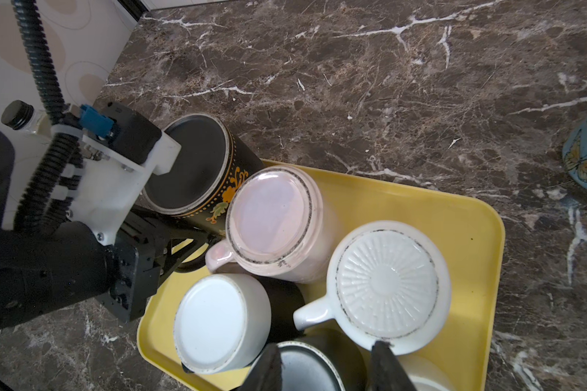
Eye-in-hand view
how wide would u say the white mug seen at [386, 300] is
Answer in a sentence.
The breadth of the white mug seen at [386, 300] is about 8.8cm.
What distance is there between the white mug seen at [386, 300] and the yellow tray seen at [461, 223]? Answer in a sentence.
A straight line from the white mug seen at [386, 300] to the yellow tray seen at [461, 223] would be 13.7cm long.
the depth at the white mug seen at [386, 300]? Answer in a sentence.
The estimated depth of the white mug seen at [386, 300] from the camera is 17.6cm.
